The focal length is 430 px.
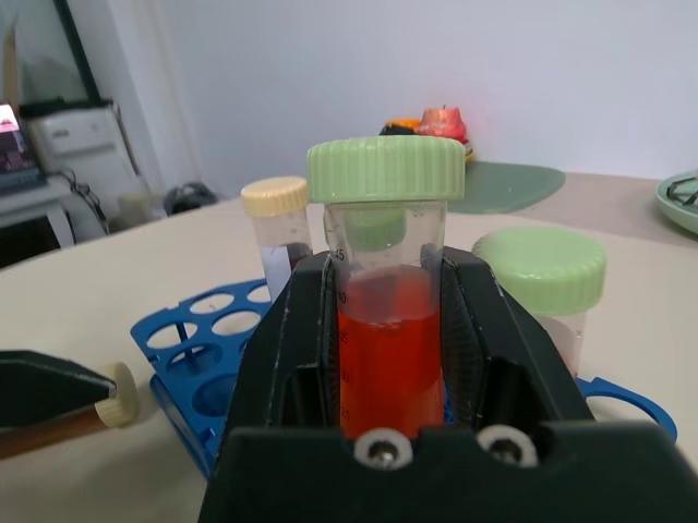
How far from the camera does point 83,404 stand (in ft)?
0.544

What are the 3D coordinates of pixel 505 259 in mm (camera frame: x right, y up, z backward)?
(42, 0, -114)

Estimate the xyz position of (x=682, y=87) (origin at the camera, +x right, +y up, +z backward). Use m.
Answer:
(0.363, 0.188, -0.465)

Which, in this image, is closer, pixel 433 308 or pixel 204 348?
pixel 433 308

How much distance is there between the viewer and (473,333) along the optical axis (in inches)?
2.73

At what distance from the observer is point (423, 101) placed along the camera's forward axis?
2.327ft

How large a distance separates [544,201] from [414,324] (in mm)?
464

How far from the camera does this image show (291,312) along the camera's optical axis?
2.96 inches

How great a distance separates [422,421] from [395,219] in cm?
4.9

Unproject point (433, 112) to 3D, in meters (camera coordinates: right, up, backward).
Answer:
(0.132, 0.225, -0.652)

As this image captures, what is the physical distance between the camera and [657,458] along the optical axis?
2.07 inches

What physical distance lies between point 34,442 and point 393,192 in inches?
10.16

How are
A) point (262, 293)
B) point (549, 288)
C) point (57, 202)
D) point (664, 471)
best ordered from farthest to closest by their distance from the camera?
point (57, 202) → point (262, 293) → point (549, 288) → point (664, 471)

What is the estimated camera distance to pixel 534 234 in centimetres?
13.4

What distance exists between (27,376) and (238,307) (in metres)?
0.118

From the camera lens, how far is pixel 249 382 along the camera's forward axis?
0.215 feet

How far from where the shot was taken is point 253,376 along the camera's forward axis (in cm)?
6.6

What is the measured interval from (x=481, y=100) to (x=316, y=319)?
653 millimetres

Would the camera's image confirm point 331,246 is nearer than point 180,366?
Yes

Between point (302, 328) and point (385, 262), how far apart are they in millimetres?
23

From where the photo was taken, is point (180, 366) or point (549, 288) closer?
point (549, 288)

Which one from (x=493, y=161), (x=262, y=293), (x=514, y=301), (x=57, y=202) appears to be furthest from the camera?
(x=57, y=202)

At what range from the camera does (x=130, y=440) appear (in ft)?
0.759
